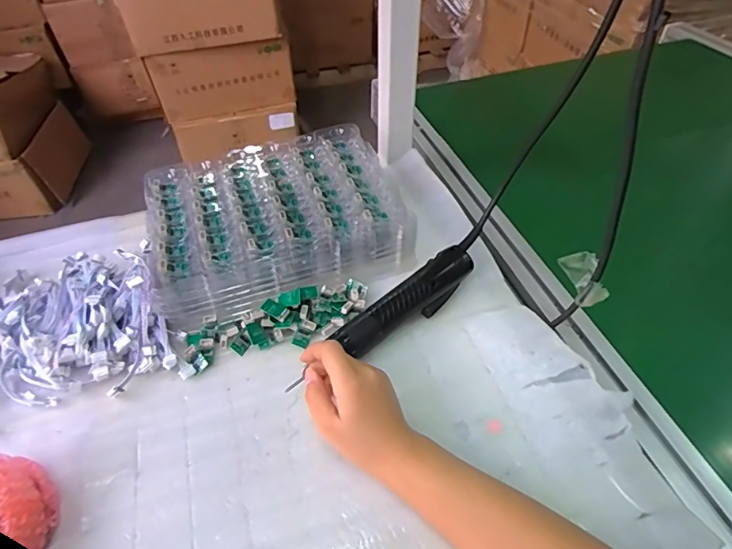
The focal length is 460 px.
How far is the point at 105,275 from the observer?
498mm

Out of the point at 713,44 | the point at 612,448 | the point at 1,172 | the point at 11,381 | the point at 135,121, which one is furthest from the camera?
the point at 135,121

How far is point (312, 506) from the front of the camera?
1.181 feet

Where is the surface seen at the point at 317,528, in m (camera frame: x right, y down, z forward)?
(-0.037, 0.192, 0.349)

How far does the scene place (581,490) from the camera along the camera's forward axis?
1.226ft

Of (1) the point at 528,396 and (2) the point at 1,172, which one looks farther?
(2) the point at 1,172

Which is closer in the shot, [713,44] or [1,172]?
[713,44]

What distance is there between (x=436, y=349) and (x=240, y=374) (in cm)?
19.3

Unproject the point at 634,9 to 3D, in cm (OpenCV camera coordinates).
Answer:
(76.6, -76.4, 140.2)

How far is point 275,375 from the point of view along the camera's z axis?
442mm

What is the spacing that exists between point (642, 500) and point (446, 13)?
236.5 centimetres

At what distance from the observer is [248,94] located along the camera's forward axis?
1.961 meters

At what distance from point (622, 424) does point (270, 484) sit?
0.294 metres

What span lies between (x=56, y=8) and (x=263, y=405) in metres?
2.462

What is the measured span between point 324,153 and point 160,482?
41.1cm

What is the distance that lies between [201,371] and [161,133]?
245.6 cm

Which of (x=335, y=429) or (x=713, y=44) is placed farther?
(x=713, y=44)

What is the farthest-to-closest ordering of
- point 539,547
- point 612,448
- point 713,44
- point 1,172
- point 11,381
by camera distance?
point 1,172 → point 713,44 → point 11,381 → point 612,448 → point 539,547

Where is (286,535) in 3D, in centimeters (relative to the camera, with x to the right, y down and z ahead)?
(-6.1, 19.6, 34.6)

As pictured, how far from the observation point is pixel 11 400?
0.426 m

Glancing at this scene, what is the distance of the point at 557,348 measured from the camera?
44.6 centimetres

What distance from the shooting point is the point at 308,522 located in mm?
352

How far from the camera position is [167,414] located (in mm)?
413
